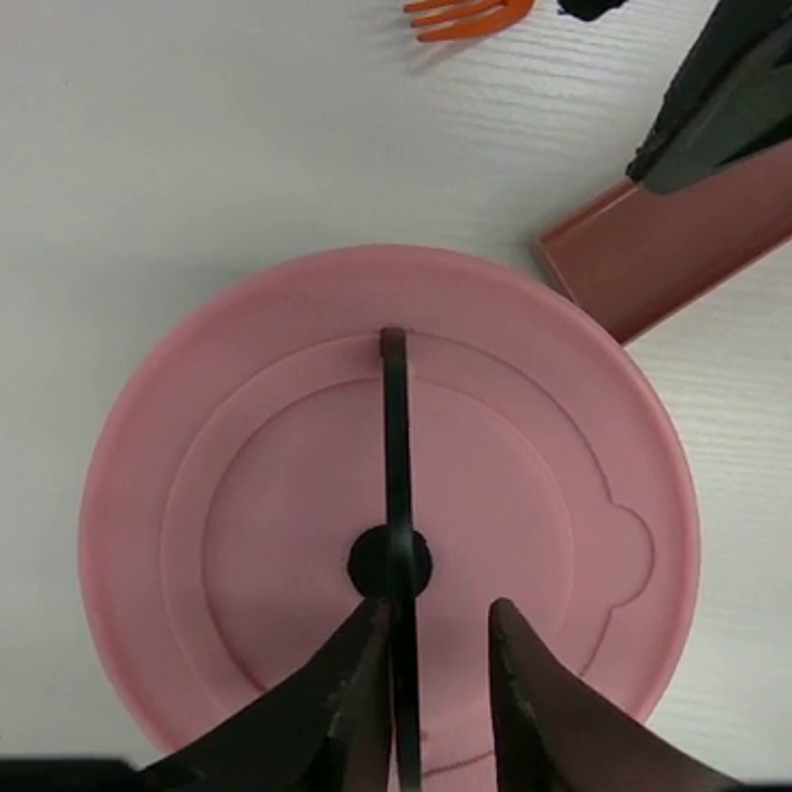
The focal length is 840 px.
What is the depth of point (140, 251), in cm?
29.6
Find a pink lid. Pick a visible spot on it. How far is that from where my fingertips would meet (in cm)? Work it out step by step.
Where the fingertips would meet: at (435, 623), depth ≈ 14.9 cm
Pink lid: at (236, 486), depth ≈ 16.2 cm
Forward = object depth - fingertip depth = 16.2 - 14.9 = 1.3 cm
Right of the fingertips ≈ -3.8 cm
Down from the fingertips ≈ -2.5 cm
Total distance = sqrt(forward^2 + right^2 + down^2) = sqrt(1.3^2 + (-3.8)^2 + (-2.5)^2) = 4.7 cm
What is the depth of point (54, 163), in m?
0.29
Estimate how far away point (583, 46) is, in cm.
28.4
